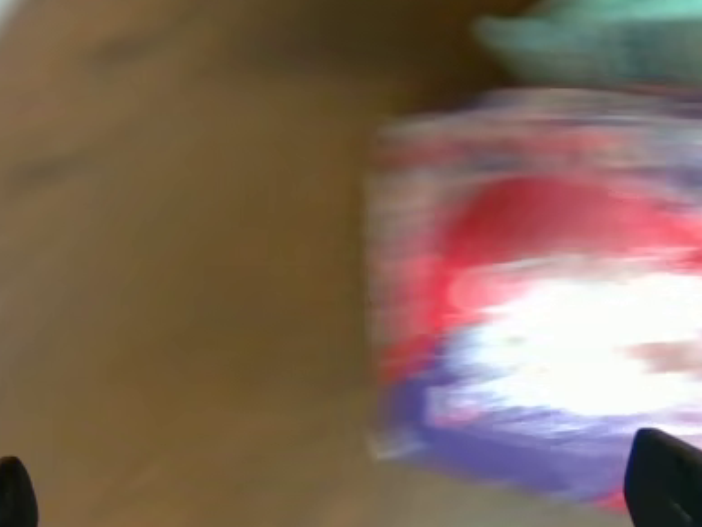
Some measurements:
- Which has the lower depth value, the surface at (278, 383) or the surface at (35, 53)?
= surface at (278, 383)
- Who's farther from the camera here, the surface at (53, 387) or the surface at (497, 166)?
= surface at (53, 387)
- Depth reading at the surface at (661, 410), in cm? Just the number.
= 16.5
